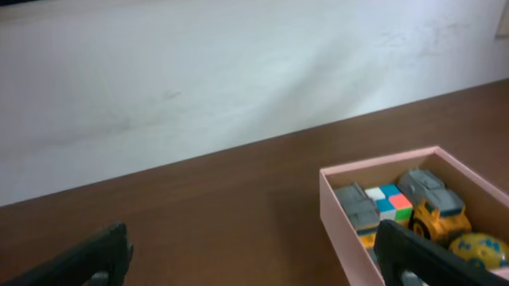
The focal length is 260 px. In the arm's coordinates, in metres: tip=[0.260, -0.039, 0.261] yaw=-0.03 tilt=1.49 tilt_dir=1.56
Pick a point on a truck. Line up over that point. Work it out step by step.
Truck: pixel (439, 221)
Going straight down, the gripper lands: below the picture
Gap right in the picture: about 0.216 m
Gap up in the picture: about 0.178 m
Picture right, in the arm's axes = (cos(yaw), sin(yaw)) = (cos(-0.03), sin(-0.03)) = (1.000, -0.030)
Picture up, in the arm's axes = (-sin(yaw), cos(yaw)) = (0.030, 1.000)
Move = gap right * picture right + gap up * picture up = 0.216 * (1.000, -0.030) + 0.178 * (0.030, 1.000) = (0.221, 0.172) m
New position = tip + move = (0.260, -0.039) + (0.221, 0.172) = (0.481, 0.133) m
Distance to move = sqrt(0.221^2 + 0.172^2) = 0.280 m
Lined up to begin with (within 0.02 m)? 0.280 >= 0.02, so no
